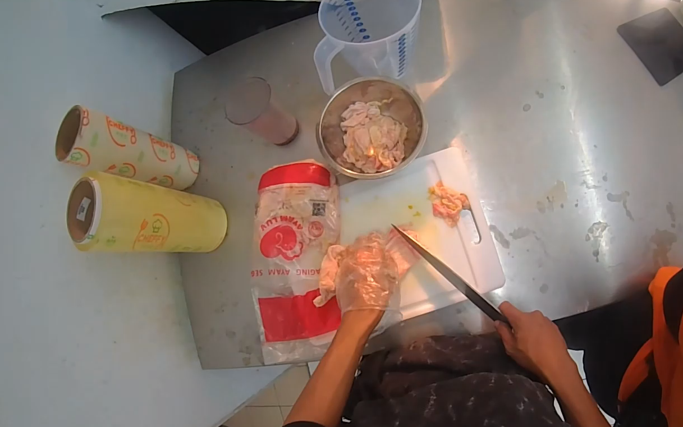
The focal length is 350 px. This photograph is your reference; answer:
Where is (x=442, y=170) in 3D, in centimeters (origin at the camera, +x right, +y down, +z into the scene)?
(16.7, -7.5, 55.8)

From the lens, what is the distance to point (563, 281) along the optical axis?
486 millimetres

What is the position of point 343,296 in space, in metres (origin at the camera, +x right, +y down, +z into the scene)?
(0.002, 0.120, 0.487)

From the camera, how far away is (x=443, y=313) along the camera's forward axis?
0.535 meters

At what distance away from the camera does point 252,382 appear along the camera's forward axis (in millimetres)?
851

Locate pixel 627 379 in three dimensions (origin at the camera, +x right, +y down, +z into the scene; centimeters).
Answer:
(43.4, 24.5, 34.3)

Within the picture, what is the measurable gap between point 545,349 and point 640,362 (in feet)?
0.613

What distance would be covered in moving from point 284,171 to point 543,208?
45.3 cm

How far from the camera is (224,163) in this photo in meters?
0.673

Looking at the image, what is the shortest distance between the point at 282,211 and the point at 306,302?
158 millimetres

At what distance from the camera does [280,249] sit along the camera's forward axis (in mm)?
557

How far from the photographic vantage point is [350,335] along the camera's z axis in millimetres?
430

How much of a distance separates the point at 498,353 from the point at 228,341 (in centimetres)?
50.2

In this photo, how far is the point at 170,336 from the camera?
1.972ft

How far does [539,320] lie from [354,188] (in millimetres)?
360

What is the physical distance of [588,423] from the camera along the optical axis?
0.279 m

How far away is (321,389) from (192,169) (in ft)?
1.693

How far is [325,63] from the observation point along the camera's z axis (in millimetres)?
480
